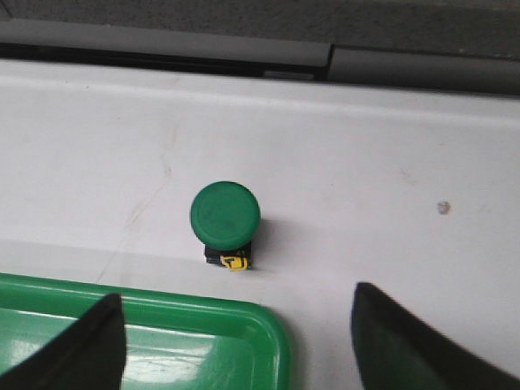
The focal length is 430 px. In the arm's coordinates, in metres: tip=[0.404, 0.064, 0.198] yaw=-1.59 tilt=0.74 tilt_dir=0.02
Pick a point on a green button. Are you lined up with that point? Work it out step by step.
Green button: at (224, 212)
Going straight down, the gripper lands at: (255, 353)
Error right in the picture ≈ -0.013 m
Error up in the picture ≈ 0.068 m
Picture right, in the arm's axes = (cos(yaw), sin(yaw)) = (cos(-1.59), sin(-1.59)) = (-0.019, -1.000)
Picture up, in the arm's axes = (-sin(yaw), cos(yaw)) = (1.000, -0.019)
Move = error right · picture right + error up · picture up = -0.013 · (-0.019, -1.000) + 0.068 · (1.000, -0.019) = (0.068, 0.012) m
Goal = tip + move = (0.404, 0.064) + (0.068, 0.012) = (0.472, 0.076) m
Length of the move = √(0.068² + 0.012²) = 0.069 m
Lined up (within 0.02 m)? 0.069 ≥ 0.02, so no
